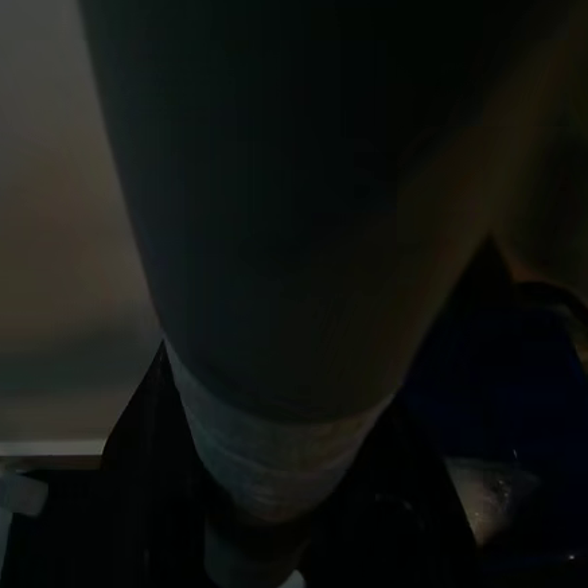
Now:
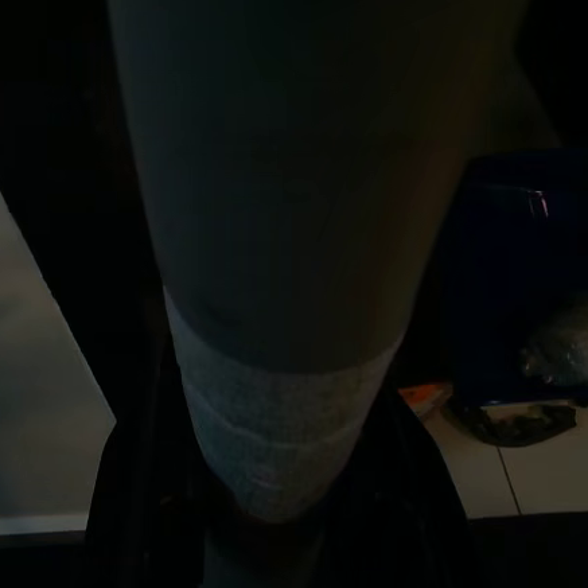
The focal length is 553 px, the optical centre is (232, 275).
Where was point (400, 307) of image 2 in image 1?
on the gripper
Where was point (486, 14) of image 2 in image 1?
on the gripper
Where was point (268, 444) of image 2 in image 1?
on the gripper
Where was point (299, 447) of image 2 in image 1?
on the gripper
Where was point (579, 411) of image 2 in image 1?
out of view
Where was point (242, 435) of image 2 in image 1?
on the gripper
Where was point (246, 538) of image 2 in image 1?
on the gripper
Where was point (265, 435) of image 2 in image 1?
on the gripper
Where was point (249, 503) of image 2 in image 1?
on the gripper
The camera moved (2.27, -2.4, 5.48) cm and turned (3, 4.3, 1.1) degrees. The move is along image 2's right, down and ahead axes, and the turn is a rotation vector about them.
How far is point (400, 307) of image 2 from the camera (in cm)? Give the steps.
In image 1: it moves with the camera, so can't triangulate
Depth: about 5.3 cm
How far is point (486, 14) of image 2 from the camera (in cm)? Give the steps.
In image 1: it moves with the camera, so can't triangulate
Depth: about 3.7 cm
